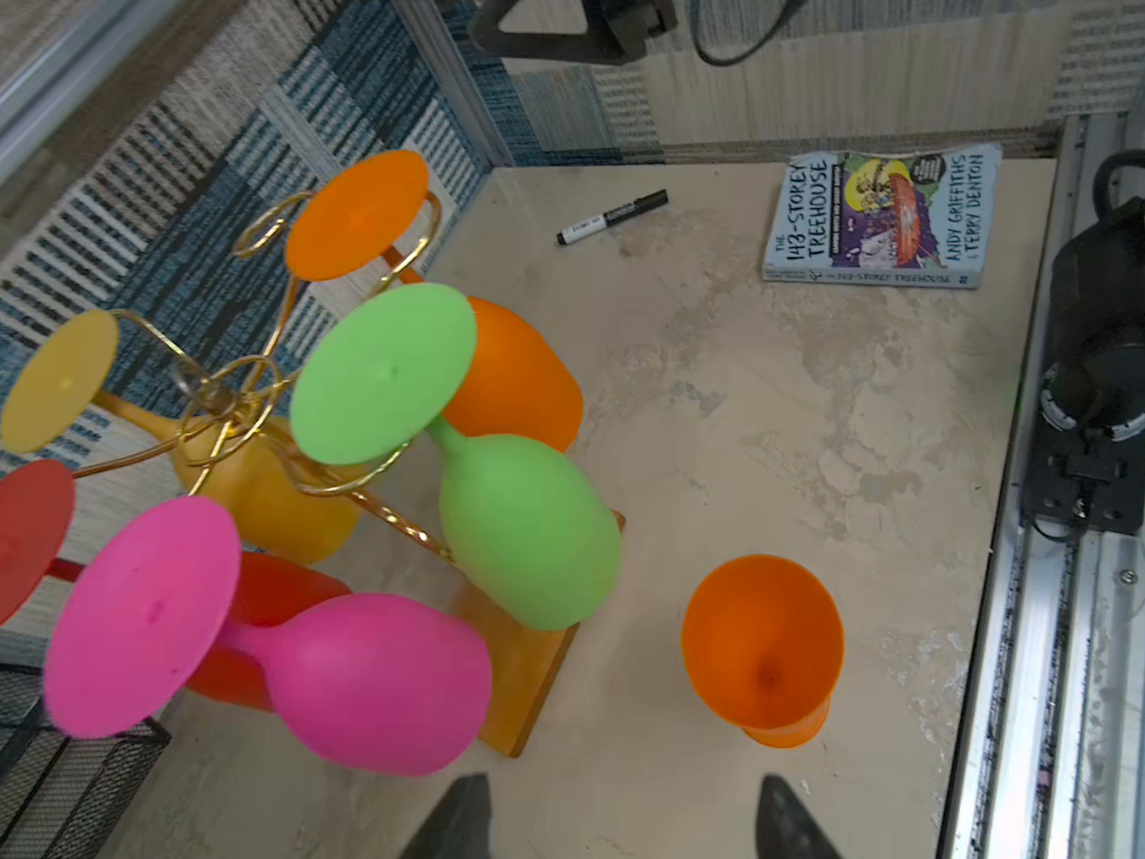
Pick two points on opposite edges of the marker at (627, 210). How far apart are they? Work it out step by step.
True span ≈ 14.5 cm
Endpoints: (557, 240), (667, 194)
Apparent span = √((667 − 557)² + (240 − 194)²) = 119 px
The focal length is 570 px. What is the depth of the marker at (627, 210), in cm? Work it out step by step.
Distance from the camera = focal length × true span ÷ apparent span = 570 × 14.5 ÷ 119 = 69.5 cm
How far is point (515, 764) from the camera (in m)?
0.476
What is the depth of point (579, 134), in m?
0.820
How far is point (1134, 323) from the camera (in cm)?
32.6
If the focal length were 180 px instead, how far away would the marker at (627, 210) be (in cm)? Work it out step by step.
Distance from the camera = focal length × true span ÷ apparent span = 180 × 14.5 ÷ 119 = 21.9 cm
